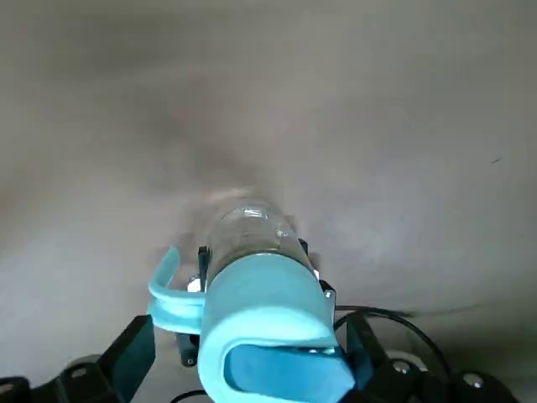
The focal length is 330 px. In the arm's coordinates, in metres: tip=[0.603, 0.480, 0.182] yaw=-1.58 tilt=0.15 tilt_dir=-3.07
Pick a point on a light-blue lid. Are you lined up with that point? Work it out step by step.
Light-blue lid: pixel (264, 328)
Going straight down, the gripper lands at: (251, 316)
Offset right in the image ~ 0.006 m
Offset up in the image ~ 0.011 m, ignoring height (the point only appears below the landing spot because of the viewpoint)
Image right, in the arm's axes = (cos(yaw), sin(yaw)) = (cos(-1.58), sin(-1.58)) = (-0.009, -1.000)
Image up, in the arm's axes = (-sin(yaw), cos(yaw)) = (1.000, -0.009)
Move = offset right * image right + offset up * image up = 0.006 * (-0.009, -1.000) + 0.011 * (1.000, -0.009) = (0.011, -0.006) m
New position = tip + move = (0.603, 0.480) + (0.011, -0.006) = (0.614, 0.474) m
Distance to move = sqrt(0.011**2 + (-0.006)**2) = 0.013 m
Lined up (within 0.02 m)? 0.013 < 0.02, so yes
